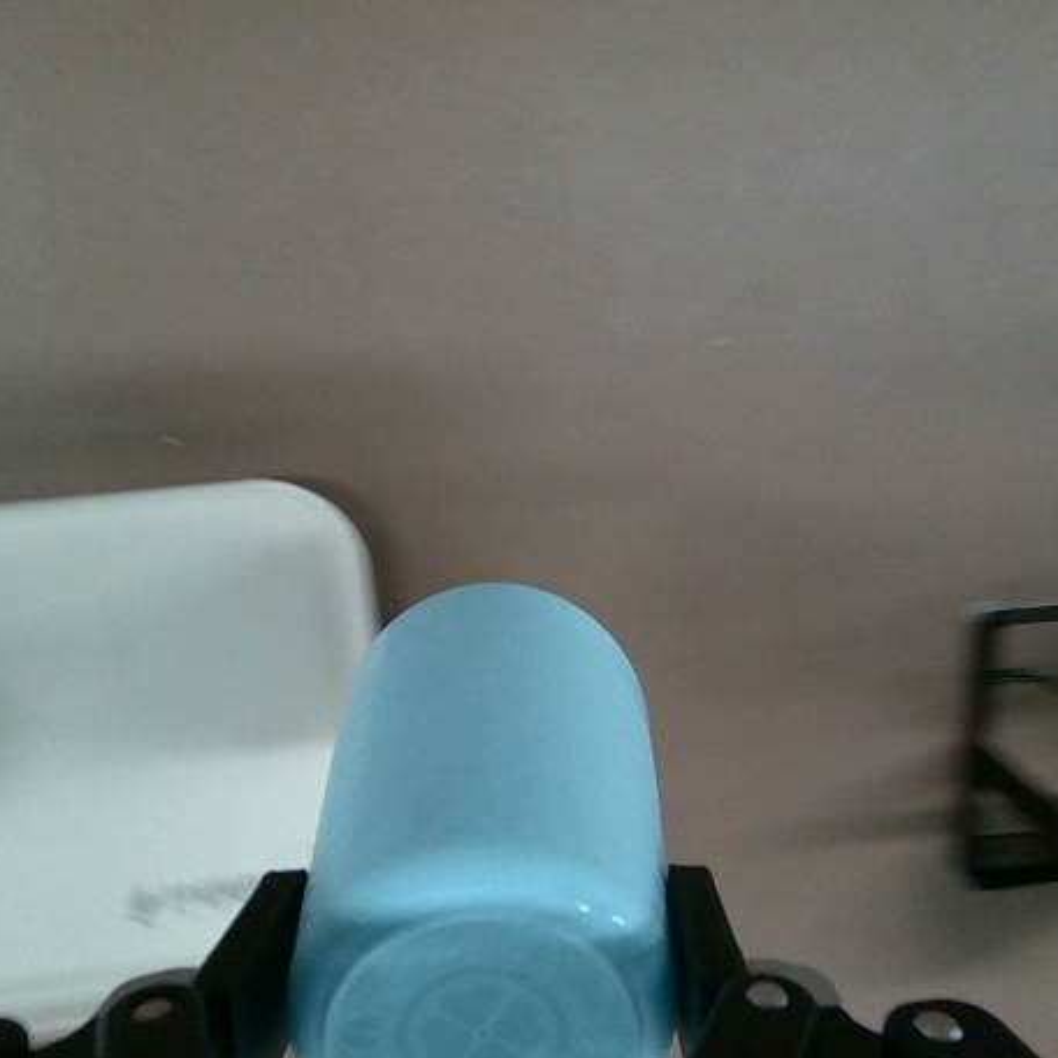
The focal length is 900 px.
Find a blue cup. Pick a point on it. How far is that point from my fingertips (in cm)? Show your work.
Where the fingertips would meet: at (489, 906), depth ≈ 16.4 cm
Blue cup: at (483, 968), depth ≈ 11.7 cm
Ahead = object depth - fingertip depth = 11.7 - 16.4 = -4.7 cm
Right of the fingertips ≈ 0.2 cm
Down from the fingertips ≈ -1.0 cm
Distance = sqrt(ahead^2 + right^2 + down^2) = sqrt((-4.7)^2 + 0.2^2 + (-1.0)^2) = 4.8 cm
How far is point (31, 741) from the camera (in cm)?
34.3
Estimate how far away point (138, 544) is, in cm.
32.6
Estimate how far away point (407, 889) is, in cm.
11.8
